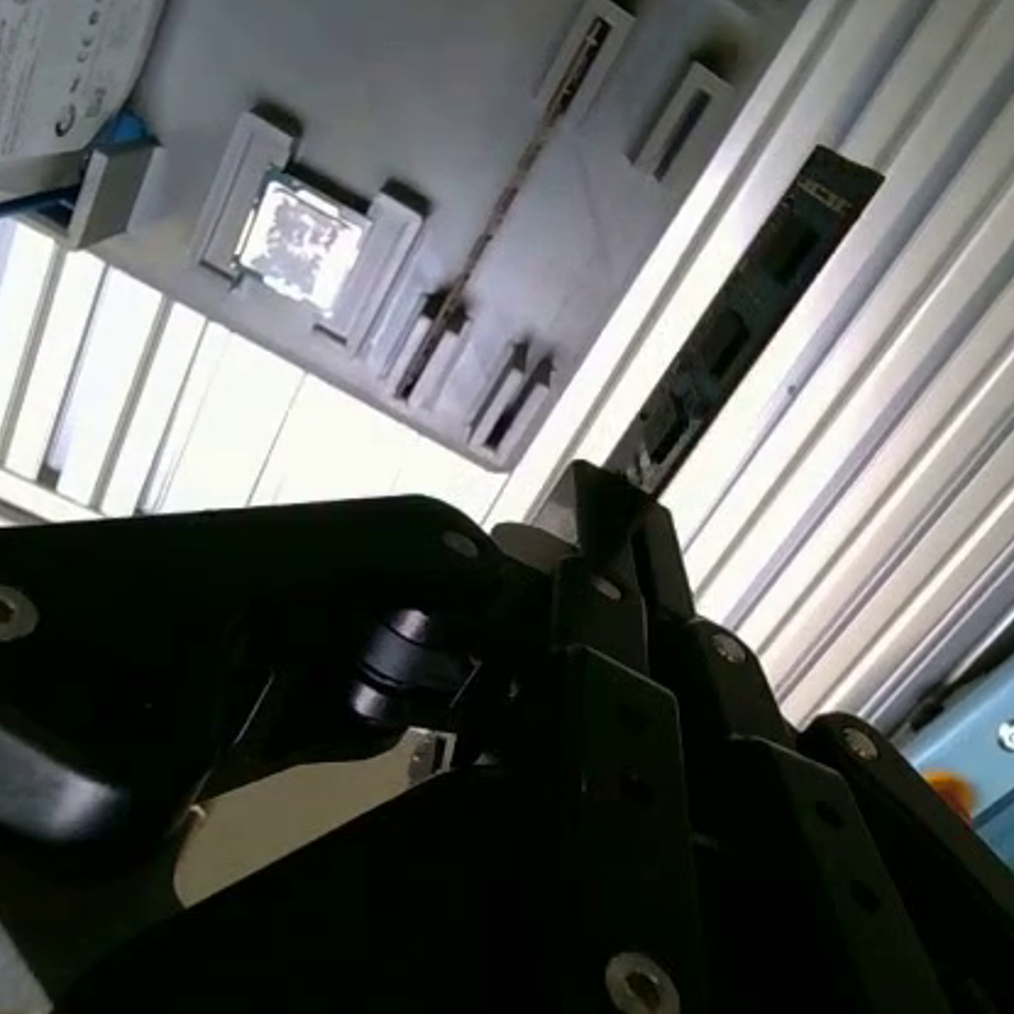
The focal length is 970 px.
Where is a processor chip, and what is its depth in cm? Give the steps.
Location: (304, 238)
Endpoints: (251, 217), (353, 269)
Span in pixels = √((353 - 251)² + (269 - 217)²) = 114 px
Actual span ≈ 3.7 cm
Distance = focal length × actual span / span in pixels = 970 × 3.7 / 114 = 31.5 cm
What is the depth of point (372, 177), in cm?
32.2
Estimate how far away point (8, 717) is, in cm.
6.7
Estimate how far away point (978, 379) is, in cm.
35.9
